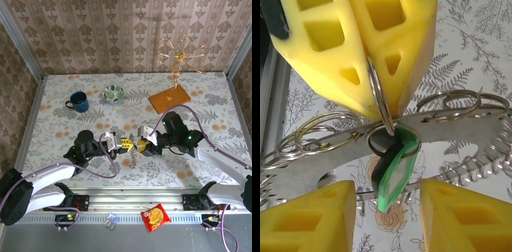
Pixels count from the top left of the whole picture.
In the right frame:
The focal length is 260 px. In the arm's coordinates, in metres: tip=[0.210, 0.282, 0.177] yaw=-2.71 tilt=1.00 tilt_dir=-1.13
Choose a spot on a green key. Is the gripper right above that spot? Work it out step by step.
Green key: pixel (396, 163)
Going straight down, the gripper lands at: (388, 192)
Error right in the picture ≈ 0.003 m
Error up in the picture ≈ 0.009 m
Picture right, in the arm's axes = (cos(yaw), sin(yaw)) = (cos(-2.71), sin(-2.71)) = (-0.908, -0.418)
Picture up, in the arm's axes = (-sin(yaw), cos(yaw)) = (0.418, -0.908)
Move = error right × picture right + error up × picture up = 0.003 × (-0.908, -0.418) + 0.009 × (0.418, -0.908) = (0.001, -0.009) m
Target = tip + move = (0.210, 0.282) + (0.001, -0.009) = (0.211, 0.273) m
Length of the move = √(0.001² + (-0.009)²) = 0.009 m
Lined up (within 0.02 m)? 0.009 < 0.02, so yes
